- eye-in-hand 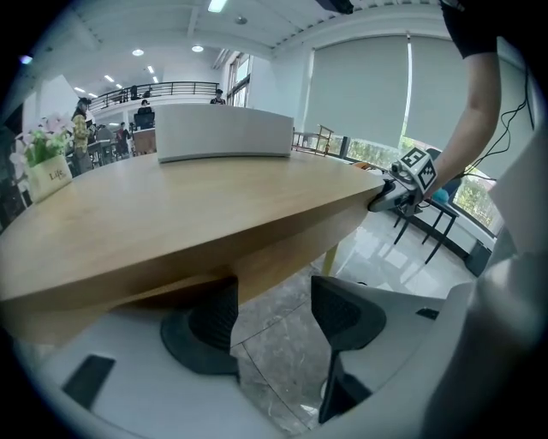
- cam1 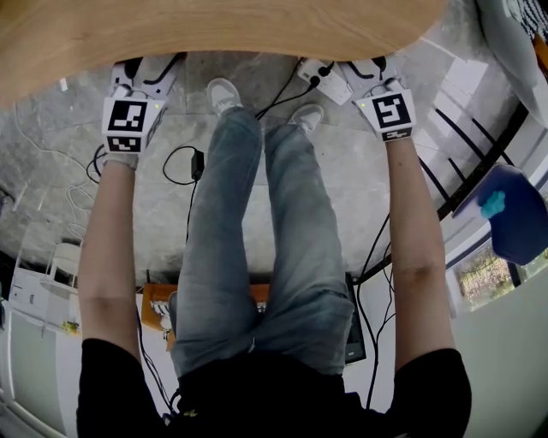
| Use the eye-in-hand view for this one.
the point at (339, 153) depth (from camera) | 205 centimetres |
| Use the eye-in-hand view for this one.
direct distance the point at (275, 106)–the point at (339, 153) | 196 centimetres |
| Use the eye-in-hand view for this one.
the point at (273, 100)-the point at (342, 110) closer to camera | The point at (342, 110) |
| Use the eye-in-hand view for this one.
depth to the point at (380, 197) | 25 centimetres |
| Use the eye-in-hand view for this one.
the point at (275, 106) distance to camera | 258 centimetres |
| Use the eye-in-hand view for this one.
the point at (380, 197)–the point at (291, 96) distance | 309 centimetres |
